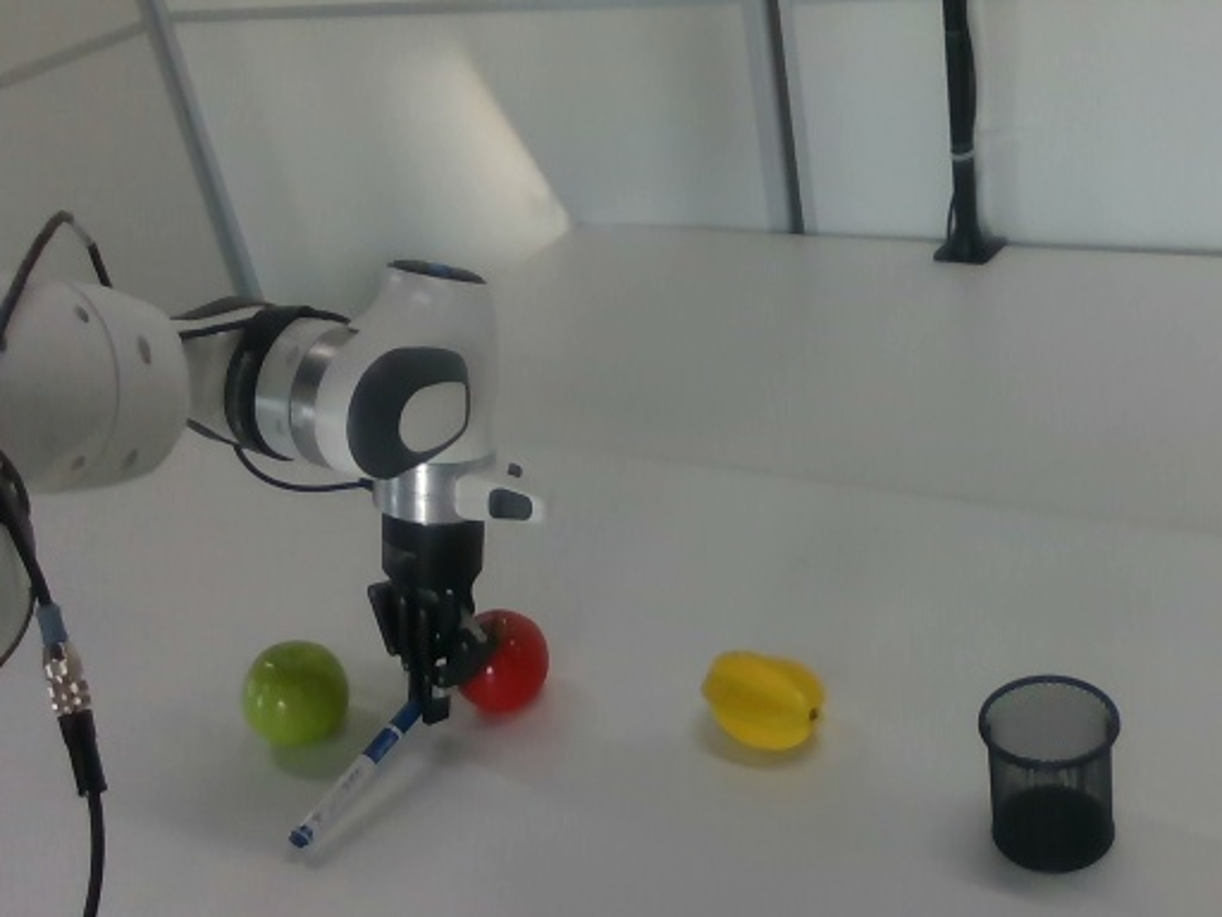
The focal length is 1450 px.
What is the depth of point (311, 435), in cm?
93.9
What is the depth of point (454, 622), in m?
1.091
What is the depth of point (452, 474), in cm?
104.0
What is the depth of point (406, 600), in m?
1.112
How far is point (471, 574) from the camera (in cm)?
109.3
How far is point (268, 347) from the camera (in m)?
0.947
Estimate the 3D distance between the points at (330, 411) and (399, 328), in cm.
7.7
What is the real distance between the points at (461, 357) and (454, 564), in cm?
16.2
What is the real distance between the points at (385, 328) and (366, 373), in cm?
4.5
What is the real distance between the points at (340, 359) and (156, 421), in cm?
20.4
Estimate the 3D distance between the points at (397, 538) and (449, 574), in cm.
4.6
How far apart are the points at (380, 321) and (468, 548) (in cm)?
19.7
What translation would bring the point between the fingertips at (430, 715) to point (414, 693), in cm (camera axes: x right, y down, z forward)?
-1.1, -1.8, -1.0
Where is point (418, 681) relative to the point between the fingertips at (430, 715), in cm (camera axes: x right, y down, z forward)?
-0.7, -2.8, -1.0
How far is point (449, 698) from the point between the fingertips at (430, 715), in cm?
3.0
